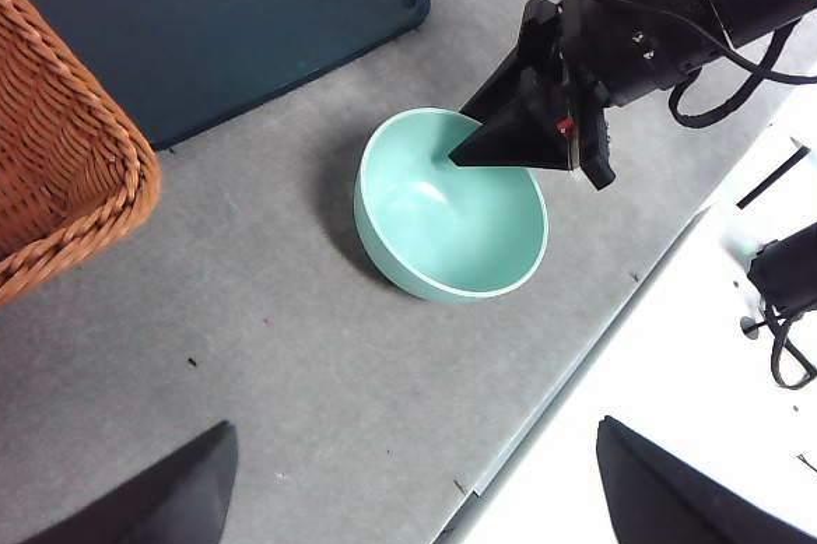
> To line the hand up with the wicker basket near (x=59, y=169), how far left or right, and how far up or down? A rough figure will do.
Aligning the claw with the wicker basket in the gripper's frame takes 17 centimetres to the left and 2 centimetres up.
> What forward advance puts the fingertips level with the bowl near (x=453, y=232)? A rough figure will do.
The bowl lies ahead of the gripper tips, along the gripper axis, by 29 centimetres.
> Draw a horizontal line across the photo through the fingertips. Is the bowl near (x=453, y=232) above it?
Yes.
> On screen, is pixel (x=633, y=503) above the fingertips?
No.
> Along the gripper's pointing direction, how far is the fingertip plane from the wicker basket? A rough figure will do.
For the fingertips to be even with the wicker basket, the arm must advance 20 centimetres.
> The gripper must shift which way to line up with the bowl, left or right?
The bowl lies to the gripper's right.
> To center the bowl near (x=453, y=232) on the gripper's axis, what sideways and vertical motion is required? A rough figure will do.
Aligning the claw with the bowl near (x=453, y=232) in the tool frame takes 2 centimetres to the right and 4 centimetres down.
